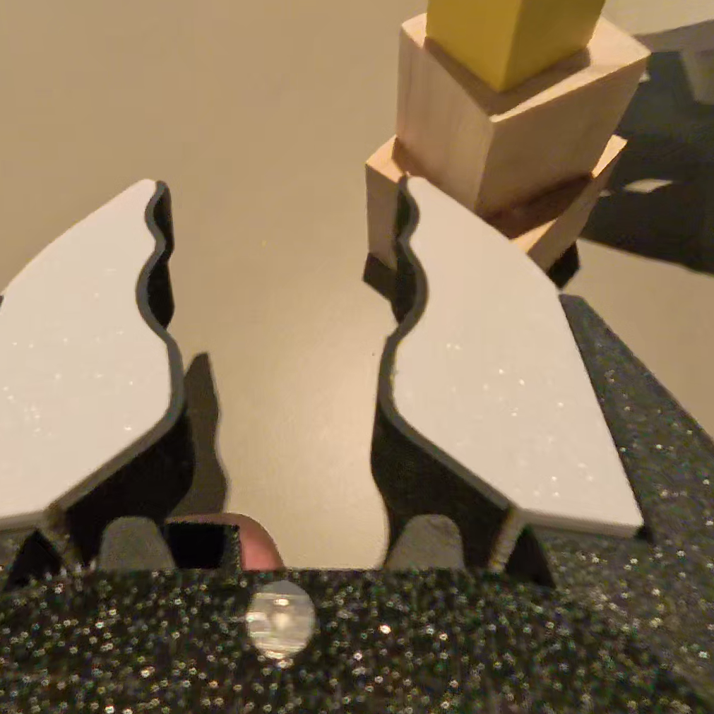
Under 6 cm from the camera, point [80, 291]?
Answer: nope
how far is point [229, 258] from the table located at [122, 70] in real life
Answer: I get 12.7 cm.
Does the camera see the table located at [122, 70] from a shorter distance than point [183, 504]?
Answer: nope
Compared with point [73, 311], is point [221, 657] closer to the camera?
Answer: yep
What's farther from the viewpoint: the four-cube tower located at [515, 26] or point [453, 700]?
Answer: The four-cube tower located at [515, 26], by depth.
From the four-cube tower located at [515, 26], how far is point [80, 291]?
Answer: About 9.1 cm.
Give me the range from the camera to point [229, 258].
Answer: Around 20.3 cm.
